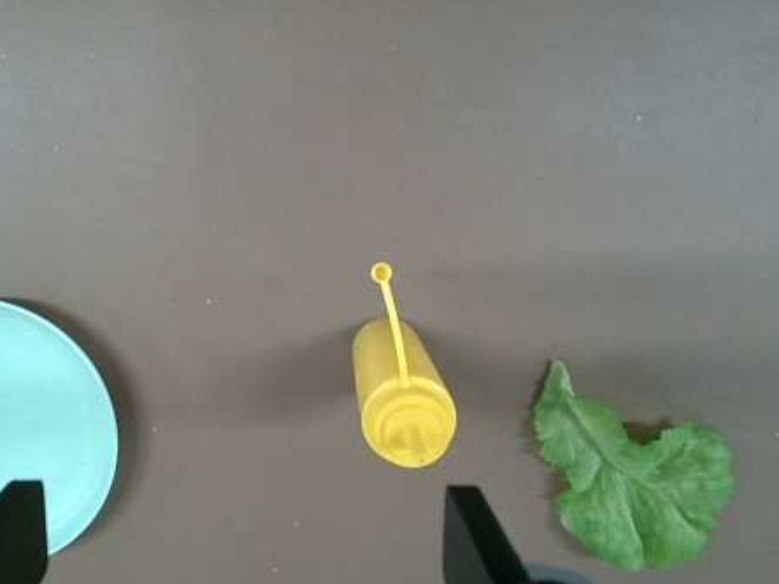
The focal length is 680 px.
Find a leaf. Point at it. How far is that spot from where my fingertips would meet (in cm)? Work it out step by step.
Where the fingertips would meet: pixel (250, 500), depth ≈ 16.4 cm
Leaf: pixel (639, 504), depth ≈ 47.3 cm
Ahead = object depth - fingertip depth = 47.3 - 16.4 = 30.9 cm
Right of the fingertips ≈ 25.3 cm
Down from the fingertips ≈ 11.7 cm
Total distance = sqrt(ahead^2 + right^2 + down^2) = sqrt(30.9^2 + 25.3^2 + 11.7^2) = 41.6 cm
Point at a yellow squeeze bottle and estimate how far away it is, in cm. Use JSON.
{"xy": [406, 404], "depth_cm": 33.0}
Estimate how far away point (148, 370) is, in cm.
48.6
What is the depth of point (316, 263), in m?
0.472
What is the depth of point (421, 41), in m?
0.451
